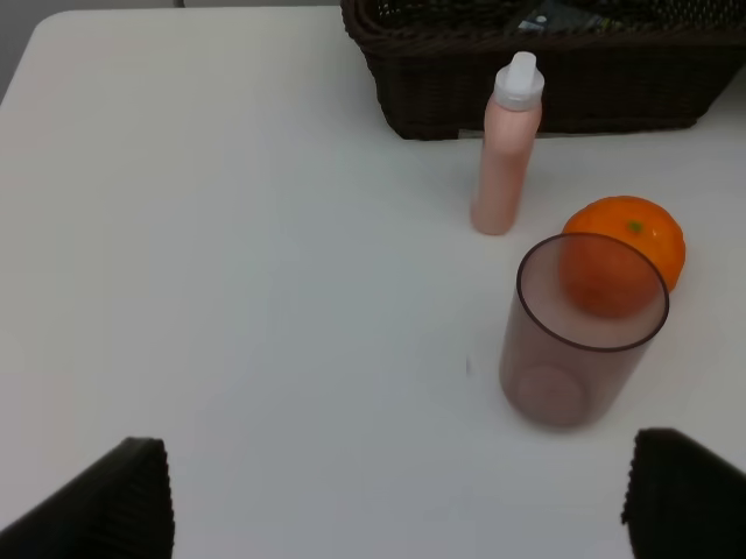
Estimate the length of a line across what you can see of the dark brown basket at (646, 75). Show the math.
True size: about 24.8 cm
Edges: (371, 69), (737, 69)
Size in the image = 737 - 371 = 366 px
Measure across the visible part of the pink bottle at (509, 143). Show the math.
True size: about 3.0 cm
Edges: (483, 138), (531, 148)
Size in the image = sqrt((531 - 483)^2 + (148 - 138)^2) = 49 px
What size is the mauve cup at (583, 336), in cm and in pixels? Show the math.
True size: about 10.5 cm
Edges: (566, 426), (604, 237)
Size in the image = sqrt((604 - 566)^2 + (426 - 237)^2) = 193 px
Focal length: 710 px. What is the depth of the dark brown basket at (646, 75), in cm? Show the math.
Distance = focal length * true size / size in the image = 710 * 24.8 / 366 = 48.1 cm
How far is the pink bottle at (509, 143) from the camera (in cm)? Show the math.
Distance = focal length * true size / size in the image = 710 * 3.0 / 49 = 43.5 cm
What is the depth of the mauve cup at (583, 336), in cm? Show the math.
Distance = focal length * true size / size in the image = 710 * 10.5 / 193 = 38.6 cm
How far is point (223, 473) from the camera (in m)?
0.389
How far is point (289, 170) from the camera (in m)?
0.522
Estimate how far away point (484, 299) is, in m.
0.456
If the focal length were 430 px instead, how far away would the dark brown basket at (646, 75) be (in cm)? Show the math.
Distance = focal length * true size / size in the image = 430 * 24.8 / 366 = 29.1 cm
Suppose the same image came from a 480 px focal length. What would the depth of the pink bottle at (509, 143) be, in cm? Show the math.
Distance = focal length * true size / size in the image = 480 * 3.0 / 49 = 29.4 cm
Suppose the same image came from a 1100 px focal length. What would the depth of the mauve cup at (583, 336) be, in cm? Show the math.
Distance = focal length * true size / size in the image = 1100 * 10.5 / 193 = 59.8 cm
